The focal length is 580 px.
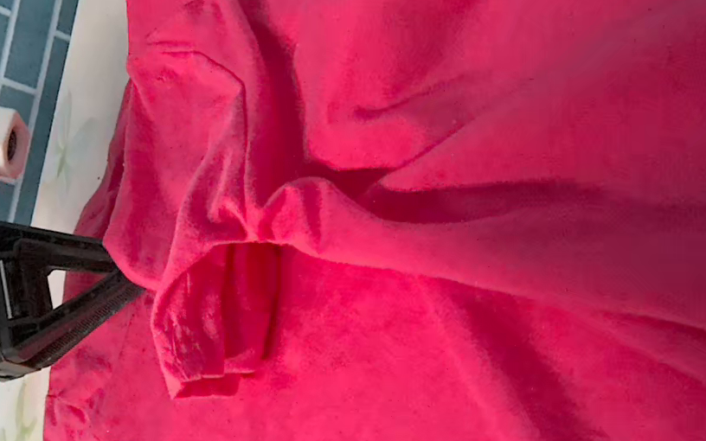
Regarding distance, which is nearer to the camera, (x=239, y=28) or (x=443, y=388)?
(x=443, y=388)

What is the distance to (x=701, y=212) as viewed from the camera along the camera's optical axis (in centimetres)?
14.5

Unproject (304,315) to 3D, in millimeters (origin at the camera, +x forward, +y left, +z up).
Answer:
(220, 20, -34)

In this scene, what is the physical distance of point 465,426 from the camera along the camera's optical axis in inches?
6.73

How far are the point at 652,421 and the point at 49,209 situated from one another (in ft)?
1.52

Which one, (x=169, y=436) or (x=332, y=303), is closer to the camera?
(x=332, y=303)

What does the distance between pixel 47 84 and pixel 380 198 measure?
0.52 metres

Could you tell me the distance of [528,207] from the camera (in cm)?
16.5

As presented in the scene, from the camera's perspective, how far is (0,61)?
1.742 feet

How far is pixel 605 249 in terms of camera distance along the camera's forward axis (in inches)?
5.87

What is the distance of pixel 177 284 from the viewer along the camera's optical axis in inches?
7.83

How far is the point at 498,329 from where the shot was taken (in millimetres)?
167

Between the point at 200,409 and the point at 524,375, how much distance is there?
0.15 meters

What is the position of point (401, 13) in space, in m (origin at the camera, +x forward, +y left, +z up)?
(0.193, -0.012, 0.060)

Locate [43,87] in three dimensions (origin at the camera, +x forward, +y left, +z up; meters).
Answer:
(0.565, 0.326, 0.134)

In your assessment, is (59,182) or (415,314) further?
(59,182)

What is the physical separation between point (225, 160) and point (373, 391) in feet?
0.30

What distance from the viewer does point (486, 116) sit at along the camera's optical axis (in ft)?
0.57

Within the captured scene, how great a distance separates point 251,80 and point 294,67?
0.70 inches

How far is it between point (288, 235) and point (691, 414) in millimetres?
111

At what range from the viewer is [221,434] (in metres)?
0.24

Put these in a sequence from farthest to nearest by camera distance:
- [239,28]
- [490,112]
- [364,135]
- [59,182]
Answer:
[59,182] → [239,28] → [364,135] → [490,112]

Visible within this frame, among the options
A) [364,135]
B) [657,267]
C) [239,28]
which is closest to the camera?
[657,267]
